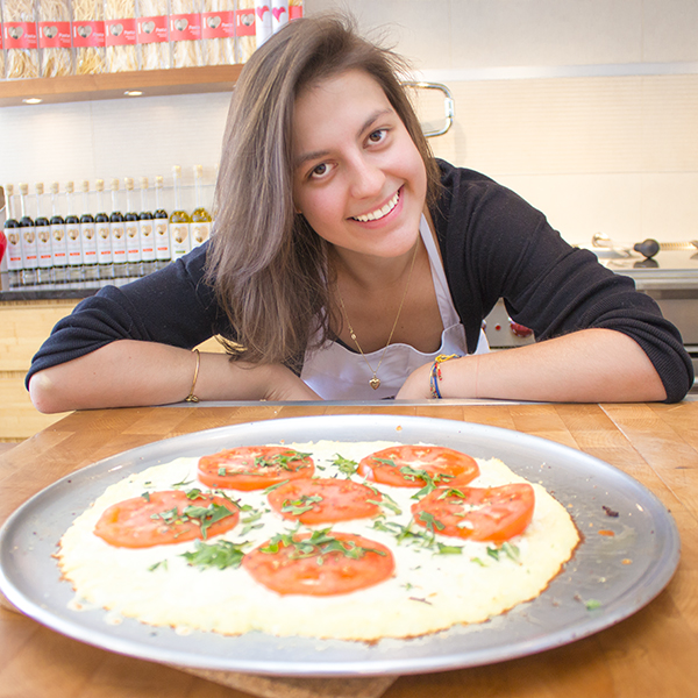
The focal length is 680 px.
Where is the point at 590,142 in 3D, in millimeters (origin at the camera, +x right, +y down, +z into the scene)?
(1013, -866, 2838)

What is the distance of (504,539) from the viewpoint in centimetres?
61

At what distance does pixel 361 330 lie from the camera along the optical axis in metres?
1.54

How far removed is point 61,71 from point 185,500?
2608 mm

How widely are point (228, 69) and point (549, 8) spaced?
133cm

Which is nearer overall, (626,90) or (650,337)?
(650,337)

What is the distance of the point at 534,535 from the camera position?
2.00 feet

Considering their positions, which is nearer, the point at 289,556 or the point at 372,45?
the point at 289,556

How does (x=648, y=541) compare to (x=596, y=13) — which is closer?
(x=648, y=541)

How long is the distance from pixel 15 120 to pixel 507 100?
2.15 m

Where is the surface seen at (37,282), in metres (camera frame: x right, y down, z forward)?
(-1.22, -0.26, 2.65)

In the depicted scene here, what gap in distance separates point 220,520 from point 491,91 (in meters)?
2.61

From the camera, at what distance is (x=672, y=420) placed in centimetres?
94

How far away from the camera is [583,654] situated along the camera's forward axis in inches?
17.6

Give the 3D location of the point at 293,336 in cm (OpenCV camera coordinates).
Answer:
(-11, -2, 130)

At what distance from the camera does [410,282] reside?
153 cm

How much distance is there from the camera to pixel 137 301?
49.3 inches

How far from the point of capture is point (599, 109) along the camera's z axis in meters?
2.81

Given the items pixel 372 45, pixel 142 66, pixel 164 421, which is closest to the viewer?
pixel 164 421

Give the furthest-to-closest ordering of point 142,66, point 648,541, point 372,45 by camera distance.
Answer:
1. point 142,66
2. point 372,45
3. point 648,541

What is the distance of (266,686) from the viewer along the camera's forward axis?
419 millimetres

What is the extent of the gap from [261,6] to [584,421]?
2.20 metres

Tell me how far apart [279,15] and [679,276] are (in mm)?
1709
